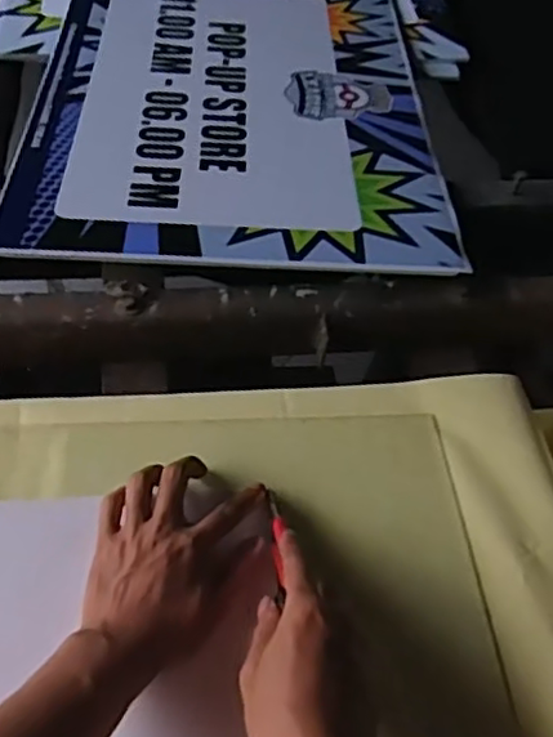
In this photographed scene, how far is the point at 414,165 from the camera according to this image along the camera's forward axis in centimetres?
78.6

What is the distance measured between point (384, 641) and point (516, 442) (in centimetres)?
20.4

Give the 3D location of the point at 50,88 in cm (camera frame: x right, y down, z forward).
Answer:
(-24.8, -30.8, 83.6)

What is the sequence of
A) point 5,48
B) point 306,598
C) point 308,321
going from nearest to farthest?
point 306,598, point 308,321, point 5,48

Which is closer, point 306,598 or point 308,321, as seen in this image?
point 306,598

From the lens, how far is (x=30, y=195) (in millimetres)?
706

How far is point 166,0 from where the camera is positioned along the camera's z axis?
987mm

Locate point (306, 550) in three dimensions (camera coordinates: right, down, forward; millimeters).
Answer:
(22, 139, 587)

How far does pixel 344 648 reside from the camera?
44.2 cm

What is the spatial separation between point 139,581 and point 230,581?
0.212 ft

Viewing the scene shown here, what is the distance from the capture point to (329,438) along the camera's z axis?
0.636 meters

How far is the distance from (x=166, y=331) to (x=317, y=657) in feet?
1.076

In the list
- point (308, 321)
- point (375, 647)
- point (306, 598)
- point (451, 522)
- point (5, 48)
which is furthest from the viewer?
point (5, 48)

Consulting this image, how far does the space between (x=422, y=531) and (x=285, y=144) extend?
419 millimetres

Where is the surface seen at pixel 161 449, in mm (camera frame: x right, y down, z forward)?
(-93, 65, 619)

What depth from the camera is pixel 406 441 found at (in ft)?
2.109

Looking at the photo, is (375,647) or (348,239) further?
(348,239)

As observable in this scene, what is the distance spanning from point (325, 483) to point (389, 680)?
0.152 m

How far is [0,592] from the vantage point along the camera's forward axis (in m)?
0.568

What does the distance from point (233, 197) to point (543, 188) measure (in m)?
0.317

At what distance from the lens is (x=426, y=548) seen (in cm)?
59.2

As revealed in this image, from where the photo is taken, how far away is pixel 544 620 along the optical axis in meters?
0.557

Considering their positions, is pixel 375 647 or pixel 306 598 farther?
pixel 375 647
